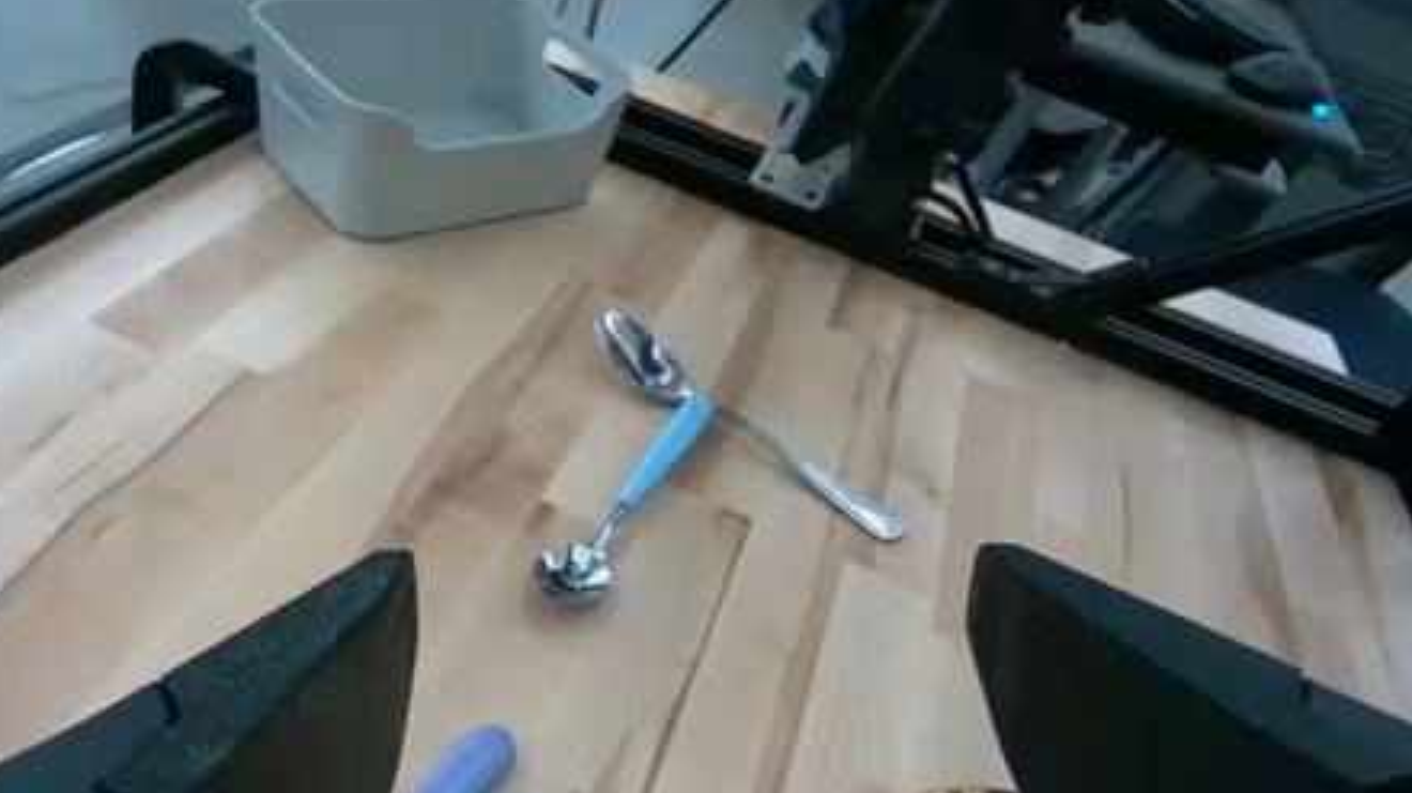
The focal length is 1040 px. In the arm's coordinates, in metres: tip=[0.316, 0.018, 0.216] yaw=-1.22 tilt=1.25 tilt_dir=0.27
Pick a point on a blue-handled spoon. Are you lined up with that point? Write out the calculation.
Blue-handled spoon: at (576, 573)
Where the gripper would land if lowered vertically: below the image
Gap right in the image ≈ 0.032 m
Gap up in the image ≈ 0.203 m
Image right, in the arm's axes = (cos(yaw), sin(yaw)) = (cos(-1.22), sin(-1.22)) = (0.344, -0.939)
Image up, in the arm's axes = (-sin(yaw), cos(yaw)) = (0.939, 0.344)
Move = gap right × image right + gap up × image up = 0.032 × (0.344, -0.939) + 0.203 × (0.939, 0.344) = (0.202, 0.040) m
New position = tip + move = (0.316, 0.018) + (0.202, 0.040) = (0.518, 0.058) m
Length of the move = √(0.202² + 0.040²) = 0.206 m
Lined up (within 0.02 m)? 0.206 ≥ 0.02, so no
